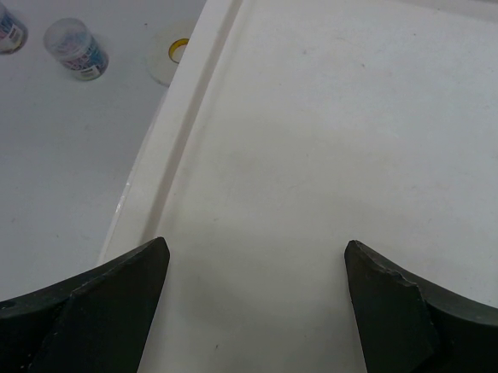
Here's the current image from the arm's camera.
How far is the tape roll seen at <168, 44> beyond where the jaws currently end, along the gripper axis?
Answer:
Projected onto the approach axis, the distance from the fingertips to the tape roll seen at <168, 44> comes to 0.400m.
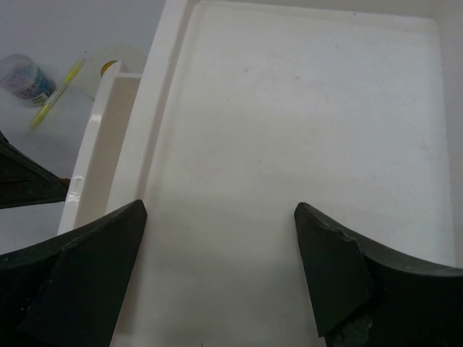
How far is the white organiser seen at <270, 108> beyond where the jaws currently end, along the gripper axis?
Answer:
Projected onto the approach axis, the distance from the fingertips to the white organiser seen at <270, 108> comes to 0.055m.
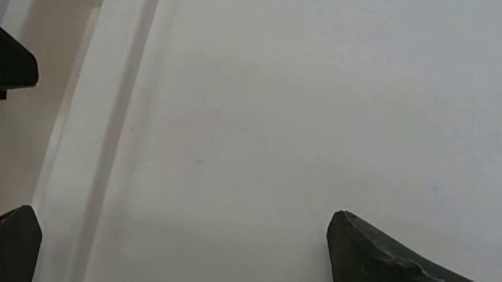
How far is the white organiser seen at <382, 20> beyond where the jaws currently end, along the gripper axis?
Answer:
Projected onto the approach axis, the distance from the fingertips to the white organiser seen at <382, 20> comes to 0.063m.
